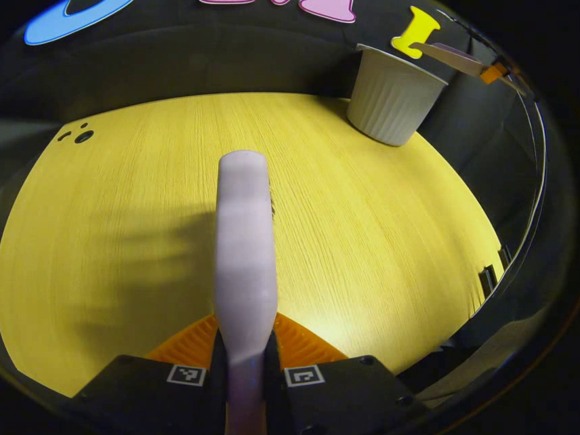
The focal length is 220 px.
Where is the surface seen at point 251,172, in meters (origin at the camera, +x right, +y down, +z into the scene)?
(-0.023, -0.032, 0.132)

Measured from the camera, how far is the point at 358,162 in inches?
14.72

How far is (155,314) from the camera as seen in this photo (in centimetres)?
16.8

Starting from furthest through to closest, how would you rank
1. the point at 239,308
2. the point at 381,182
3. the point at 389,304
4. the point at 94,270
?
the point at 381,182, the point at 389,304, the point at 94,270, the point at 239,308

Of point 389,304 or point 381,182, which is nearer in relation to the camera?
point 389,304

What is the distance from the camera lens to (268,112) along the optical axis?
0.414 meters

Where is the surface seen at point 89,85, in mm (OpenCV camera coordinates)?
(-409, -342, 226)

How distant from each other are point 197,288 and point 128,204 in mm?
158

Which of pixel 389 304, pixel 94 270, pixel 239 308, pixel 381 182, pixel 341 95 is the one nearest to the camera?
pixel 239 308

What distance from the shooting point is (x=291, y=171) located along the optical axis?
32.0 cm

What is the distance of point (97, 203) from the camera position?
21.1cm

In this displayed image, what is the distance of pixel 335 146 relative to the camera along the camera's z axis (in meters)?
0.386

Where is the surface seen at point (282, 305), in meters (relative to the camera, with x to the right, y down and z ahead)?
(-0.004, 0.103, 0.209)

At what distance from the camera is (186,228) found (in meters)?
0.230

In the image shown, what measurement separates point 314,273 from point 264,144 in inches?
9.66

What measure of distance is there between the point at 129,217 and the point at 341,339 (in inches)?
11.90

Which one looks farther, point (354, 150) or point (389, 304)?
point (354, 150)

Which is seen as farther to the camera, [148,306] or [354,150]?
[354,150]

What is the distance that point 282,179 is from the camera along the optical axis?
30.5 cm

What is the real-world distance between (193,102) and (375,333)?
0.579m

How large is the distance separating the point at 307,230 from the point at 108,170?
32.1 cm

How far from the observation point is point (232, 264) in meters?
0.105

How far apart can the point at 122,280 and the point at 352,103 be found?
22.18 inches
